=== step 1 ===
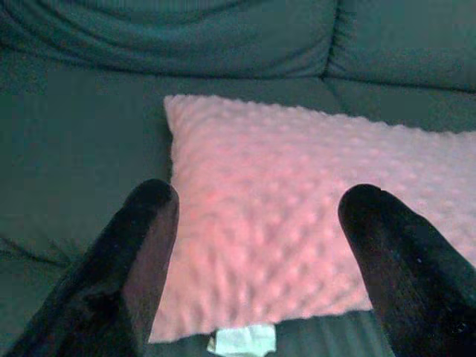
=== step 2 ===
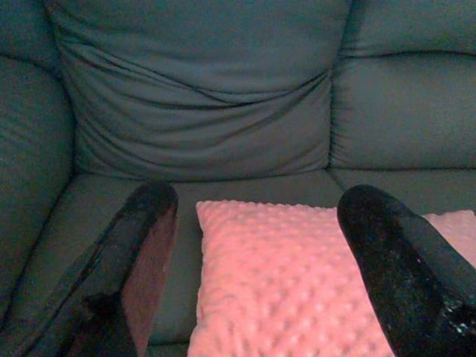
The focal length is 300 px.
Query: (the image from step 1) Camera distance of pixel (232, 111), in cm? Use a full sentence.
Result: From the lens, pixel (232, 111) is about 29.4 cm away.
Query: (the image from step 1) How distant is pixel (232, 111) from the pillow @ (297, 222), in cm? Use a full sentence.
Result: A string stretched from the pillow @ (297, 222) to pixel (232, 111) would measure 13.1 cm.
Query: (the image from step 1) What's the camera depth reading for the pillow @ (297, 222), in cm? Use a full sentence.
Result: From where the picture was taken, the pillow @ (297, 222) is about 22.4 cm away.
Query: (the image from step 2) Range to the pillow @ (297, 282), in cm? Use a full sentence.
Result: The pillow @ (297, 282) appears at a camera distance of 31.6 cm.
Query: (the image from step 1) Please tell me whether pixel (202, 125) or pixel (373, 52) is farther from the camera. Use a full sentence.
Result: Measured from the camera, the farther of pixel (202, 125) and pixel (373, 52) is pixel (373, 52).
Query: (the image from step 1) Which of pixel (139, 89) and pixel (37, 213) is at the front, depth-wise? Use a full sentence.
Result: Out of pixel (139, 89) and pixel (37, 213), closest to the camera is pixel (37, 213).
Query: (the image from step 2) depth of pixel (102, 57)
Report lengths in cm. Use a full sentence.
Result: The distance from the camera to pixel (102, 57) comes out to 44.9 cm.
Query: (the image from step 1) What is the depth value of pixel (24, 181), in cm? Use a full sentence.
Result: The estimated depth of pixel (24, 181) from the camera is 28.0 cm.
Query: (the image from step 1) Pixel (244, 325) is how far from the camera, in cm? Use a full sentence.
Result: Pixel (244, 325) appears at a camera distance of 22.5 cm.
